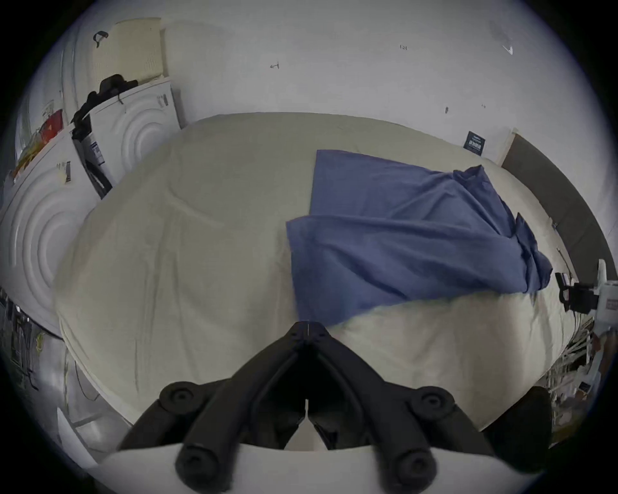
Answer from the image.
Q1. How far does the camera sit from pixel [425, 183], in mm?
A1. 332 mm

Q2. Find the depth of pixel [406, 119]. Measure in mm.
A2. 767 mm

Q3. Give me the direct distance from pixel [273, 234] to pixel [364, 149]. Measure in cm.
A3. 38.2 cm

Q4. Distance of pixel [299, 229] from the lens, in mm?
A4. 249 mm

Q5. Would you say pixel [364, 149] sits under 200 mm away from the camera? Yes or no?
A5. no

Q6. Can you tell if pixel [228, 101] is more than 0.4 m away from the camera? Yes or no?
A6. yes

